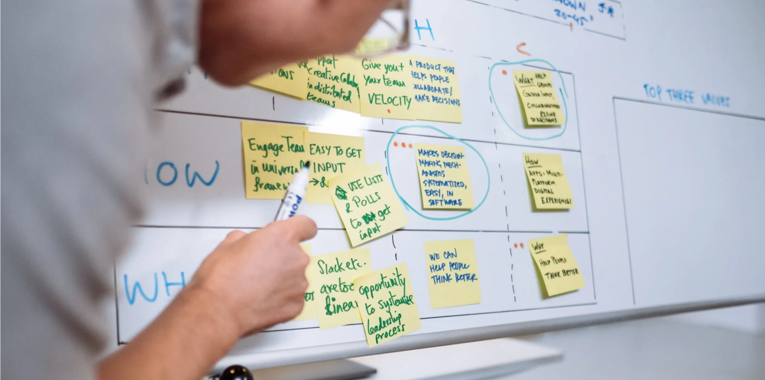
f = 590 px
[request] Which has the larger depth value, the sticky note with word why at pixel (555, 265) or the blue marker pen?
[reply] the sticky note with word why
[request] Where along the depth axis is point (447, 129), counting from the camera?
[reply] 70.4 centimeters
[request] Is the distance from the camera to point (12, 127) greater than the distance to the yellow sticky note at pixel (386, 304)? Yes or no?
[reply] no
[request] Tell me the distance from the viewpoint to point (589, 221).
[reply] 79.6 centimeters
[request] Is point (723, 287) at less than 190 centimeters from the camera? Yes or no?
[reply] yes
